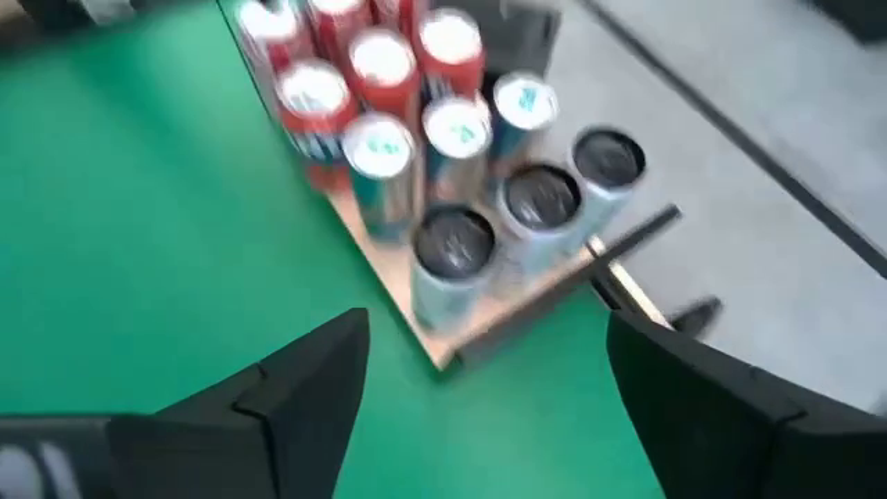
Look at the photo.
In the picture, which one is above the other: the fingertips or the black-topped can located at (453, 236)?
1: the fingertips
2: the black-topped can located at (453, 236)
2
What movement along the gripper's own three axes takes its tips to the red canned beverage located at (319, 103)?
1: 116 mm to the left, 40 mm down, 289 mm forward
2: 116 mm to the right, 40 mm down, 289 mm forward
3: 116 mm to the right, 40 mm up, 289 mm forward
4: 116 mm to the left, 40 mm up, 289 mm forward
4
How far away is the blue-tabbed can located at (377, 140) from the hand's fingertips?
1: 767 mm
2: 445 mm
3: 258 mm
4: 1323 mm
3
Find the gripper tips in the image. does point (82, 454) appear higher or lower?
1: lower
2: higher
1
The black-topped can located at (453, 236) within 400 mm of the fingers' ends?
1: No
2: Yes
2
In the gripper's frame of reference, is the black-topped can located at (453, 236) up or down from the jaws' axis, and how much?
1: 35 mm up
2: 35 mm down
2
